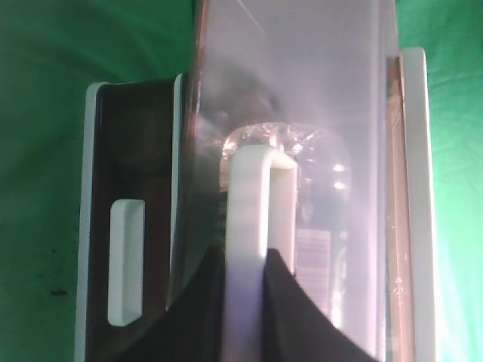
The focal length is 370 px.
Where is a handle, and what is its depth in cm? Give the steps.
Position in the image: (126, 246)
Edges: (124, 325), (127, 200)
Span in the image = sqrt((127 - 124)^2 + (325 - 200)^2) = 125 px
Physical span ≈ 9.3 cm
Depth = focal length * physical span / span in the image = 370 * 9.3 / 125 = 27.5 cm
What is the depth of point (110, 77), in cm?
38.3
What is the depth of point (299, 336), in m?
0.072
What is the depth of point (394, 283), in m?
0.260
